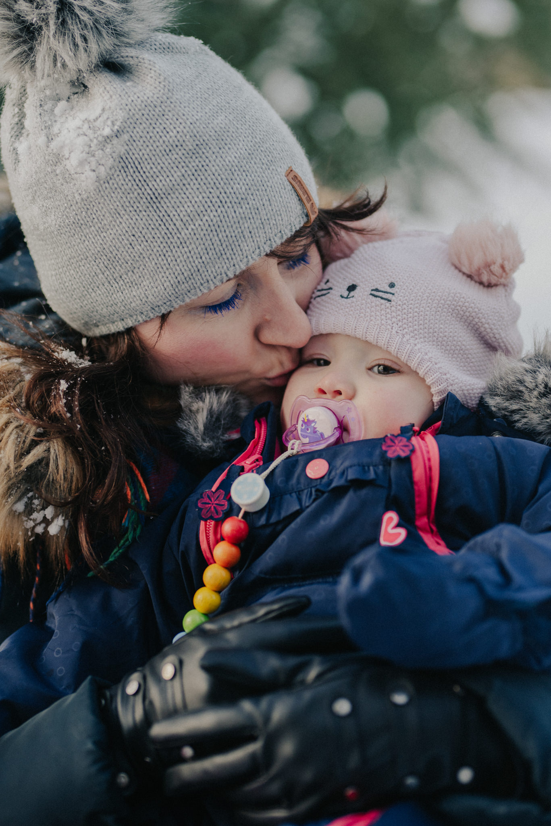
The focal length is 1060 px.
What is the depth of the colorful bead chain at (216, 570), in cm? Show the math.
Edges: (238, 517), (192, 630)
Physical span ≈ 6.5 cm
Span in pixels = √((238 - 192)² + (630 - 517)²) = 122 px
Distance from the camera = focal length · physical span / span in pixels = 1060 · 6.5 / 122 = 56.5 cm
